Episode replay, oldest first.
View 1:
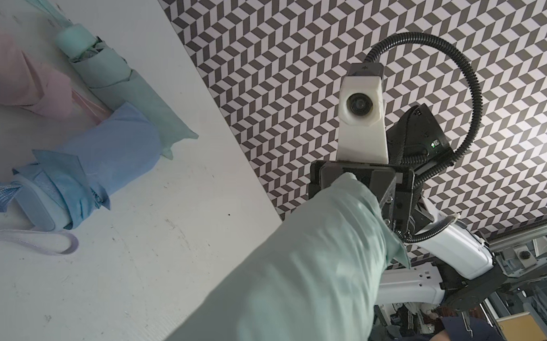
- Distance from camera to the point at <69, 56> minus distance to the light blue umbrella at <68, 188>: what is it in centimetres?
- about 10.7 cm
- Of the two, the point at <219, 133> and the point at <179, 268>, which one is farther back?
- the point at <219, 133>
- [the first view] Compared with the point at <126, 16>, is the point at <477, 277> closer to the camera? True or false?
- true
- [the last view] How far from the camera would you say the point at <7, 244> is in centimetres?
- about 26.5 cm
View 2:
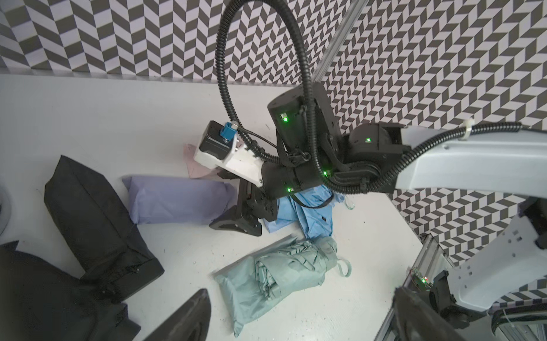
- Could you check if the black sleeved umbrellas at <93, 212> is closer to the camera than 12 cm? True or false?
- false
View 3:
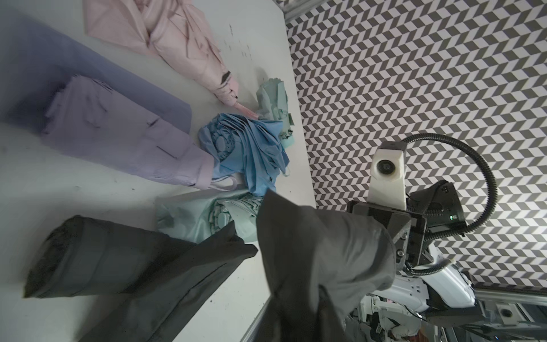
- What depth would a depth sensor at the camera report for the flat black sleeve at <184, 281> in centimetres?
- about 19.5 cm
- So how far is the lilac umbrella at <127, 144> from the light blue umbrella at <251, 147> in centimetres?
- about 17.1 cm
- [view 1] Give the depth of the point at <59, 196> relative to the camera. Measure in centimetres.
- about 27.1 cm
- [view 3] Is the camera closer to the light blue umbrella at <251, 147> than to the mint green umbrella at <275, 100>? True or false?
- true
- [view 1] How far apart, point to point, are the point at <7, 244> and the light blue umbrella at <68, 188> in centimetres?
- about 6.4 cm
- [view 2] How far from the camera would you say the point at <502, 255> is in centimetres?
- about 25.8 cm
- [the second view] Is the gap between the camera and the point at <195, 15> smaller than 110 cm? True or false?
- true
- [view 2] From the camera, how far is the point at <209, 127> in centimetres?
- about 24.8 cm
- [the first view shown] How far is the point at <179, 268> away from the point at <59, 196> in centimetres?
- about 18.2 cm
